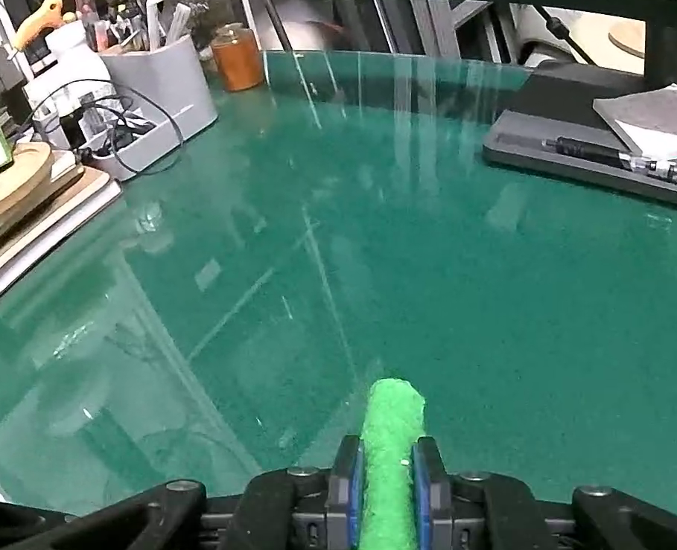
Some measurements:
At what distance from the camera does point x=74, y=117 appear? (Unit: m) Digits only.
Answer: 0.437
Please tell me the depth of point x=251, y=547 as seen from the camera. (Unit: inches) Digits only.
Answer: 2.7
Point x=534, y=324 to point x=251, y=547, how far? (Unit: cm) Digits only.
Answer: 19.6
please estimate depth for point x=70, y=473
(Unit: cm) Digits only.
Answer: 23.0
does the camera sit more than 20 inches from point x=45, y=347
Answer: No
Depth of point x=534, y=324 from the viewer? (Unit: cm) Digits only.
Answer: 23.6
